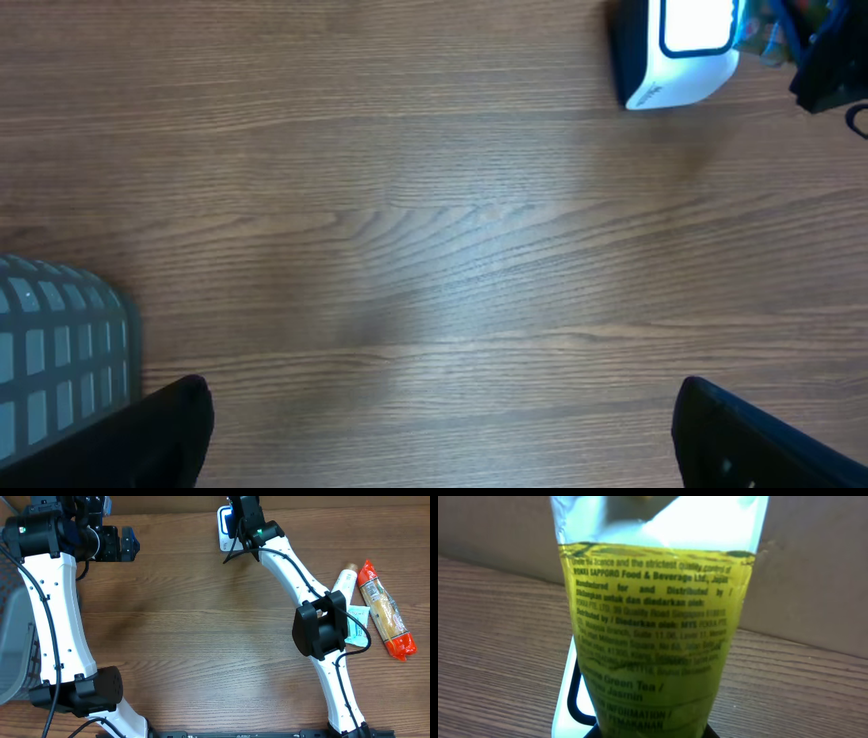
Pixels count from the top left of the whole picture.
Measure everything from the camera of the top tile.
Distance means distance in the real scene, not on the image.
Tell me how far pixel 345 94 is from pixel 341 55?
3.8cm

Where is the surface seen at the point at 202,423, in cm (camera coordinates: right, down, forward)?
(-4.9, 3.8, 9.2)

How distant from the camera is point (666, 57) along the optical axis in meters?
0.377

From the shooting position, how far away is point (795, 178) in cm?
45.1

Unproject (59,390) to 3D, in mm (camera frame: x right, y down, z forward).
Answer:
(-229, 88, 265)

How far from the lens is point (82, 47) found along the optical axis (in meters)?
0.396

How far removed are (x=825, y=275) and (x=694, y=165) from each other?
17.6 centimetres

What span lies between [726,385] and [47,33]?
713 millimetres

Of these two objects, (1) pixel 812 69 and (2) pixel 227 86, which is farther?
(2) pixel 227 86

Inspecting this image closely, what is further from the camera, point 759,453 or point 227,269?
point 227,269

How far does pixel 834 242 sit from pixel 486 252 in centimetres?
36.5

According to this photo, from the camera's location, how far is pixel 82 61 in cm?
39.5

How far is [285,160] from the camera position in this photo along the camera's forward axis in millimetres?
404

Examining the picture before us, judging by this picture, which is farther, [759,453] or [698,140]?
[698,140]

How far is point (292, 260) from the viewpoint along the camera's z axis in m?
0.397

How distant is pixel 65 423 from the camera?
0.268 meters

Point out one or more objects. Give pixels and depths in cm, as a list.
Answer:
- scanner (679,49): 37.7 cm

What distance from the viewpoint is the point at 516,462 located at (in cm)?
39.9
